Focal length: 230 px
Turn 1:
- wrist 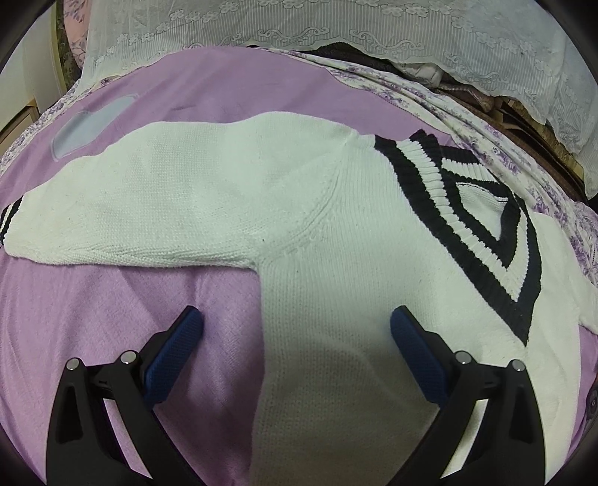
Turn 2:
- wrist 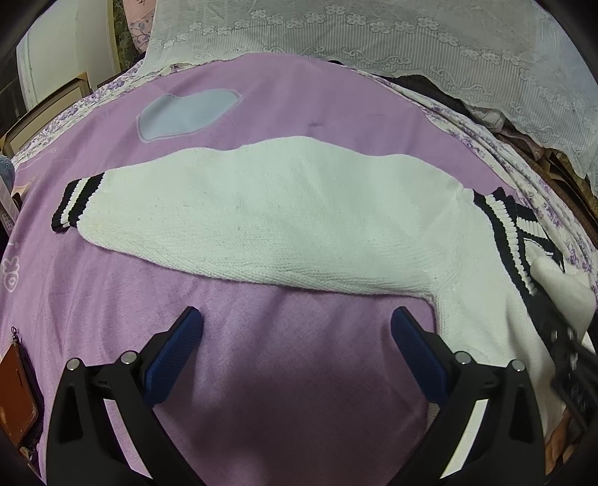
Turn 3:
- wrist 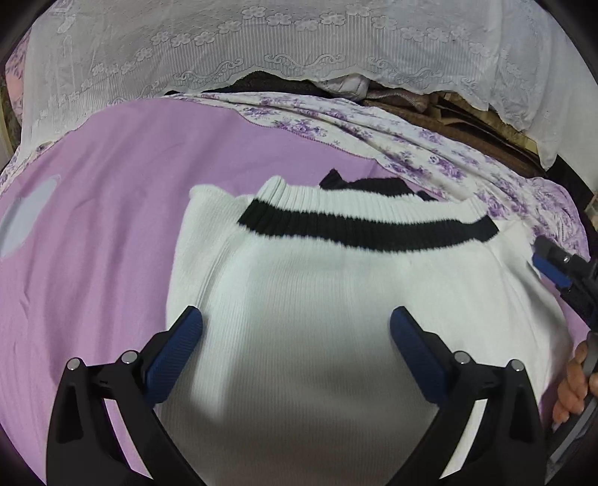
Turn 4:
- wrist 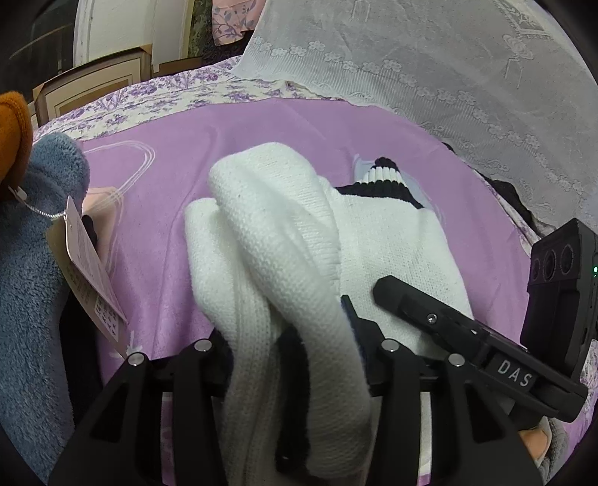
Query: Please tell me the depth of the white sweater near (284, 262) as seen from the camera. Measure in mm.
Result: Around 82 mm
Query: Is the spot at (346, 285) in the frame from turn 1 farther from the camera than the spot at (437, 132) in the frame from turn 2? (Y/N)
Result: N
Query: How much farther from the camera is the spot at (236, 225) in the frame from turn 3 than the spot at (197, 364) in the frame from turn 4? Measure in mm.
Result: 84 mm
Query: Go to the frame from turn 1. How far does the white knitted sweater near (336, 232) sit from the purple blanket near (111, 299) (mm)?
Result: Around 126 mm
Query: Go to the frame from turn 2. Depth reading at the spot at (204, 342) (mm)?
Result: Around 101 mm
